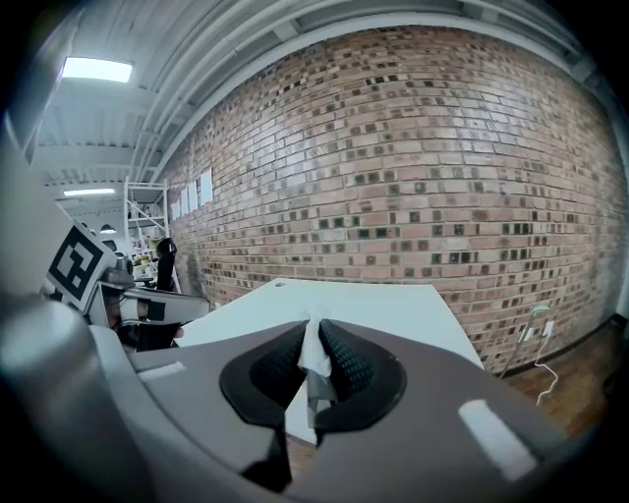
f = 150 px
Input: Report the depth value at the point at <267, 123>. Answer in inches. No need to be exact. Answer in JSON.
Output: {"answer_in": 29}
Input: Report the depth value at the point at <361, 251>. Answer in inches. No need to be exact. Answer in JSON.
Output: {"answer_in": 26}
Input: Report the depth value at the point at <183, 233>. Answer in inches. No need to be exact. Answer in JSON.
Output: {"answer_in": 56}
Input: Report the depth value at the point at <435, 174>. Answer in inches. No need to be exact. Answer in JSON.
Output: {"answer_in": 19}
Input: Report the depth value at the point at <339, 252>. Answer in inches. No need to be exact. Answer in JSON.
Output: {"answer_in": 28}
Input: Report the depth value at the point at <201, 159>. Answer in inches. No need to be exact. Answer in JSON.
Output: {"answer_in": 43}
